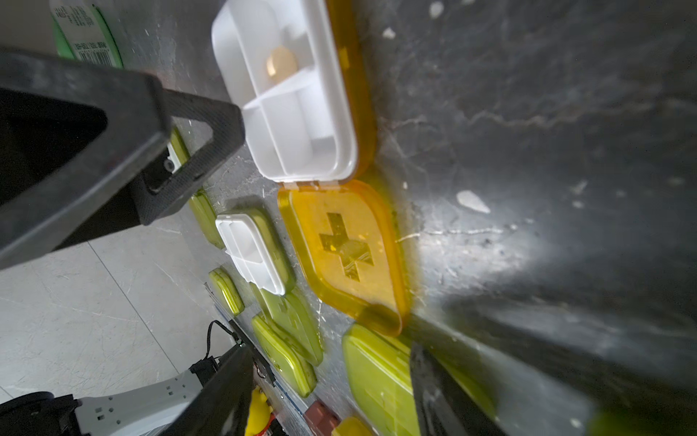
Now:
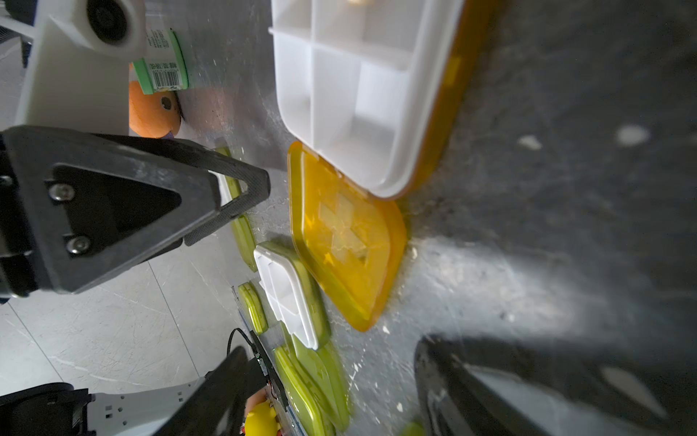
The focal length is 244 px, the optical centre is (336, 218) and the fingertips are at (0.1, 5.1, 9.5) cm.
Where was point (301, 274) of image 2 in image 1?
[260, 225]
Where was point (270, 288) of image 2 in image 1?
[235, 251]
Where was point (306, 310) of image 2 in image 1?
[269, 257]
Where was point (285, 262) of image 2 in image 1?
[244, 217]
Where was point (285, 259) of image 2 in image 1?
[244, 215]
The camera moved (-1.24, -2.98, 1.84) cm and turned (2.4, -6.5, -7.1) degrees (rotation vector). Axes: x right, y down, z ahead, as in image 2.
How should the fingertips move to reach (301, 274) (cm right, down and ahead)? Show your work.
In image 1: (260, 225)
Lens distortion: small, but non-square pixels can throw off triangulation
Depth ~ 16.6 cm
Right of the camera ~ -2.4 cm
Down from the camera ~ 3.5 cm
Offset = (right, down, depth) - fingertips = (-2.4, 3.5, 16.6) - (0.1, 5.1, 9.5) = (-2.5, -1.6, 7.1) cm
Between the fingers? no
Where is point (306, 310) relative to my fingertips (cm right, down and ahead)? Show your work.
In image 1: (269, 257)
Lens distortion: small
Without the rotation = (269, 257) rotated by (-2.4, 6.5, 7.1) degrees = (293, 260)
Parallax in y = 260 - 310 = -50 px
Pixels from centre = 260 - 218 = 42 px
Depth = (focal length * move down - pixels from centre * move ahead) / parallax = (244 * (-2.98) - 42 * 1.84) / (-50) = (-727.12 - 77.28) / (-50) = -804.4 / (-50) = 16.1 cm
Right of the camera ~ -1.9 cm
Down from the camera ~ 5.7 cm
Offset = (right, down, depth) - fingertips = (-1.9, 5.7, 16.1) - (0.1, 5.1, 9.5) = (-2.0, 0.6, 6.6) cm
Between the fingers? no
